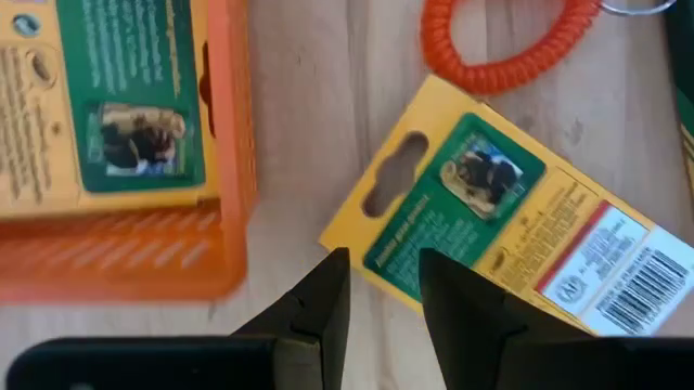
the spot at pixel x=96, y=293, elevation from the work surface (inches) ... 2.3
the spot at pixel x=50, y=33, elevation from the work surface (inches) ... 1.3
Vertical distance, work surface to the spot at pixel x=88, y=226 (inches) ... 1.2
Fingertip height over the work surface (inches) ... 0.9
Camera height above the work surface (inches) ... 5.0
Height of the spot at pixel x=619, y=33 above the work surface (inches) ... 0.0
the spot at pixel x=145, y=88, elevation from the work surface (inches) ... 1.1
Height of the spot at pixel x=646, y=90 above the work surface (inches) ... 0.0
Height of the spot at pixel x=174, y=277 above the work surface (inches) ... 2.2
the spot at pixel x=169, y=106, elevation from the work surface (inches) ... 1.0
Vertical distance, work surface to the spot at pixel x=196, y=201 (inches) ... 0.9
